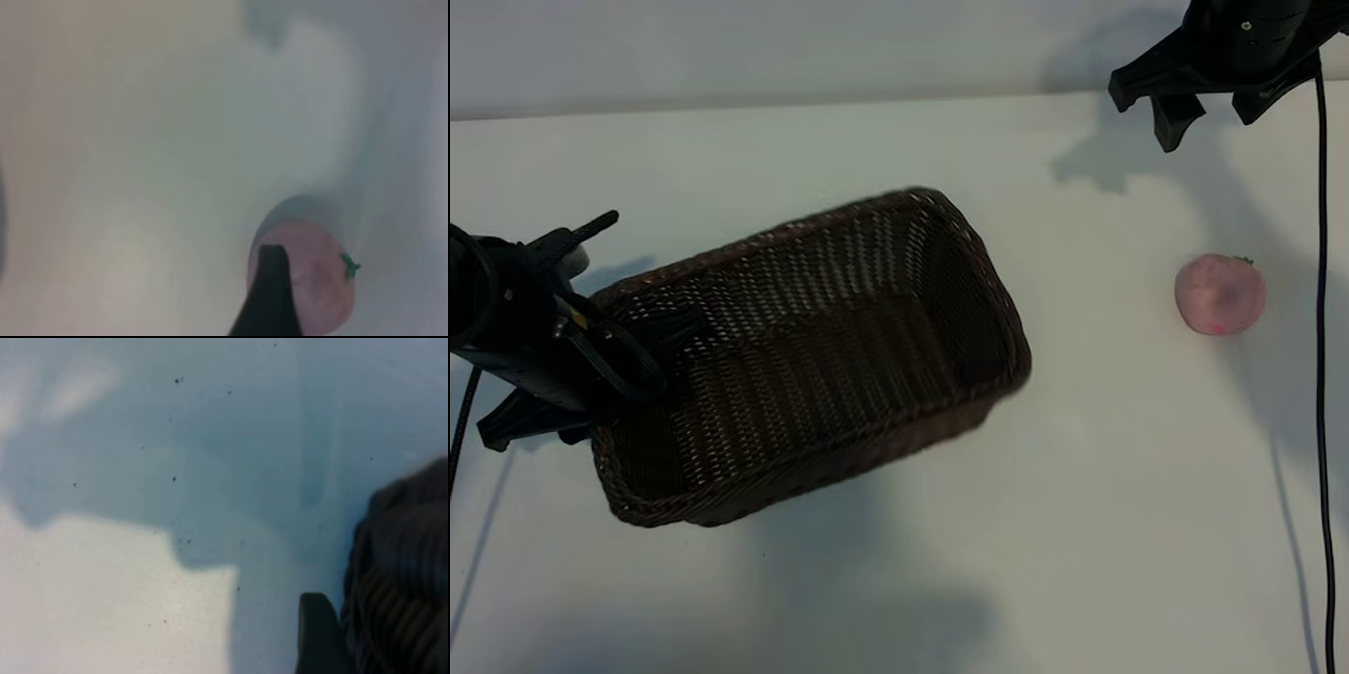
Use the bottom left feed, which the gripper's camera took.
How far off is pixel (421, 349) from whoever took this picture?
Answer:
11.8 centimetres or so.
